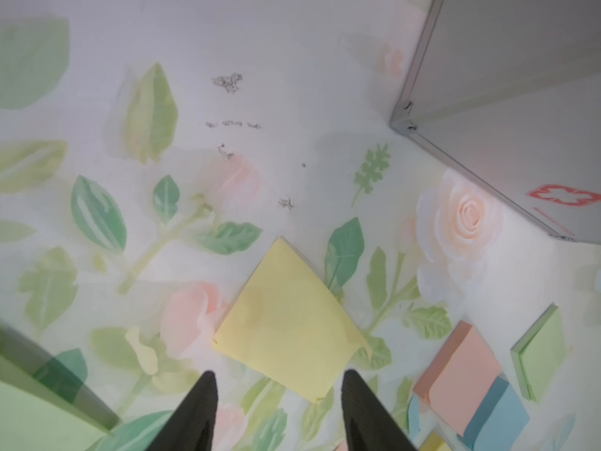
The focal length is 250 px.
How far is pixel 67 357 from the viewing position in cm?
11.6

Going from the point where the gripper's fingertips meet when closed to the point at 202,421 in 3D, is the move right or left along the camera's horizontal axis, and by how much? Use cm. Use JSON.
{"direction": "left", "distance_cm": 2.2}

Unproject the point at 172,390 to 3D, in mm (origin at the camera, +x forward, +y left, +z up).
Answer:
(140, 76, -91)

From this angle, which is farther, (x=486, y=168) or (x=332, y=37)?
(x=486, y=168)

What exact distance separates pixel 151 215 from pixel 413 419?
0.902 ft

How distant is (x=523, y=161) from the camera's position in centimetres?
18.1

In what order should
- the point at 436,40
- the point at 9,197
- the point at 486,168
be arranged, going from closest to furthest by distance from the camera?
the point at 9,197 < the point at 436,40 < the point at 486,168

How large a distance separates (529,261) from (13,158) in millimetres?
407

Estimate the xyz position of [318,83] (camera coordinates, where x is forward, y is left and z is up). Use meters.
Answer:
(0.156, -0.010, 0.079)

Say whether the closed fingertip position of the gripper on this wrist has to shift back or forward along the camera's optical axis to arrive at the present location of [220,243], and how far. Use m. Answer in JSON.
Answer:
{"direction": "forward", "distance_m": 0.049}

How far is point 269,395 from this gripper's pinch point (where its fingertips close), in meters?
0.09

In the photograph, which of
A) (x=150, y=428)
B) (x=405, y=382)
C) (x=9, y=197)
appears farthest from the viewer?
(x=405, y=382)

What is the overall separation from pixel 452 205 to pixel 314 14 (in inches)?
6.60

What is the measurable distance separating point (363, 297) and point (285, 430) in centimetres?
10.7

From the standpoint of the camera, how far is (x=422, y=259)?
0.702 ft

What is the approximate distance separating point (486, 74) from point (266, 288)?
150mm

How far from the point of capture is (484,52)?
0.13 meters

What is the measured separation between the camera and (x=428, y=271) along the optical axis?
0.22 m

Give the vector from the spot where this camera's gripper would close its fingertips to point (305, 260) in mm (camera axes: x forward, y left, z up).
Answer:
(74, -10, 32)

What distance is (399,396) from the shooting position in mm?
224

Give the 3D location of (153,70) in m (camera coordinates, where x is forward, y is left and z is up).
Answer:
(0.119, 0.072, 0.070)

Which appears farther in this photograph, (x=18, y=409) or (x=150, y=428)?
(x=150, y=428)

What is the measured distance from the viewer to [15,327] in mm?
106

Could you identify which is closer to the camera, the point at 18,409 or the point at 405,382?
the point at 18,409

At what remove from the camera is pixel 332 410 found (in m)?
0.19

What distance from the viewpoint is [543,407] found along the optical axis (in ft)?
1.12

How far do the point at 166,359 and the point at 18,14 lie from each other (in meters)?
0.16
